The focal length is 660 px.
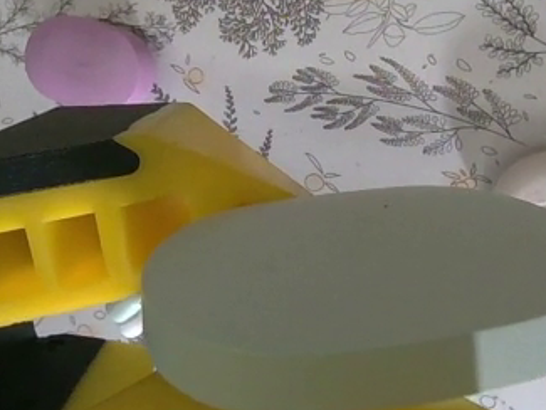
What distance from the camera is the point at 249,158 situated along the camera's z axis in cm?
11.6

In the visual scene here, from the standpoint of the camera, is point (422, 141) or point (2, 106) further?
point (2, 106)

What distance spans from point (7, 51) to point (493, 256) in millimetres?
304

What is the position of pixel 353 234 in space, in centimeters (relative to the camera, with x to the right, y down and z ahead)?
(1.1, 0.4, 8.8)

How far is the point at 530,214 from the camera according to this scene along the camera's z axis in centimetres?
9.2

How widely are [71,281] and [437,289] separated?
5.5cm

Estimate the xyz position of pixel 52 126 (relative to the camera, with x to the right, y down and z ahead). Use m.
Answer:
(-0.040, -0.014, 0.117)

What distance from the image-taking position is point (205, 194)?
103 mm

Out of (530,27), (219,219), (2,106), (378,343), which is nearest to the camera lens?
(378,343)

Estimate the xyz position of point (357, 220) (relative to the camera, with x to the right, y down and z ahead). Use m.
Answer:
(0.012, 0.002, 0.091)

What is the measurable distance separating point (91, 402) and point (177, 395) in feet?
0.218

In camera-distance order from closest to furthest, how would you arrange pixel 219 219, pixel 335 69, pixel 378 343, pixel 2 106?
1. pixel 378 343
2. pixel 219 219
3. pixel 335 69
4. pixel 2 106

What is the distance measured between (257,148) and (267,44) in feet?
0.155

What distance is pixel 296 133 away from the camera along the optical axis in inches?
11.54

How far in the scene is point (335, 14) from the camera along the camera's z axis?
279 mm

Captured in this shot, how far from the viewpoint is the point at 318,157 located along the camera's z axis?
29.3cm

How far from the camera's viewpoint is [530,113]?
266mm

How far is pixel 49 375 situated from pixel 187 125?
0.227 feet

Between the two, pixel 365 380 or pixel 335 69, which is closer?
pixel 365 380

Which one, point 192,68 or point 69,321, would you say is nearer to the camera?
point 192,68

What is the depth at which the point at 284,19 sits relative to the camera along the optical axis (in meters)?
0.285

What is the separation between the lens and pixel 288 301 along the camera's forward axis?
76 mm

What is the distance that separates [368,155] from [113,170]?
200 mm
